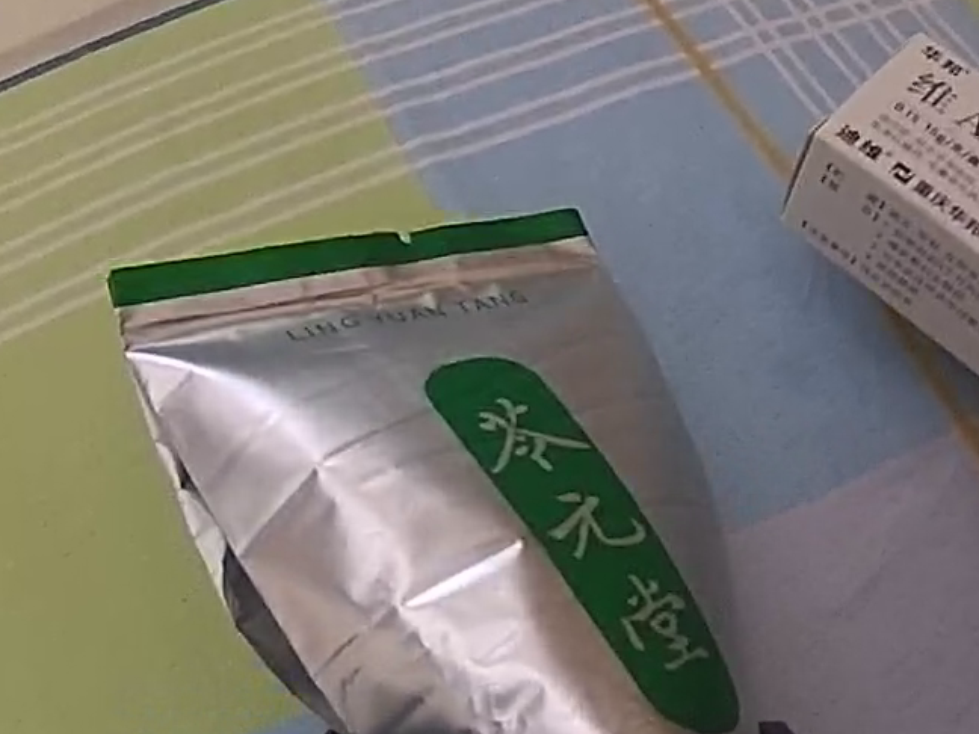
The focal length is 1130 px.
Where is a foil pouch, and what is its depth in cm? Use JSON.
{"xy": [470, 550], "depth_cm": 12.7}
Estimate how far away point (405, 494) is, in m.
0.130
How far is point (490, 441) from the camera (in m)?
0.139
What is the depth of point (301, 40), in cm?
24.3
